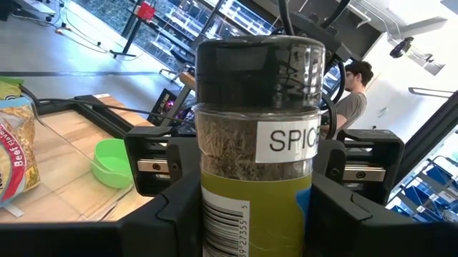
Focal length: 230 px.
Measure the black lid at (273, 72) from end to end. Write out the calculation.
Physical span ≈ 4.0 cm
Edges: (196, 72), (323, 72)
Span in the image = 323 − 196 = 127 px
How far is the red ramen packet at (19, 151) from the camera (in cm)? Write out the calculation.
Physical span ≈ 13.4 cm
Edges: (19, 98), (19, 193)
Span in the image = 193 − 98 = 95 px
Depth = focal length × physical span / span in the image = 230 × 13.4 / 95 = 32.4 cm
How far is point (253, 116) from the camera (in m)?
0.07
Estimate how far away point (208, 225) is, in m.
0.08
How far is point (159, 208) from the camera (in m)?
0.06
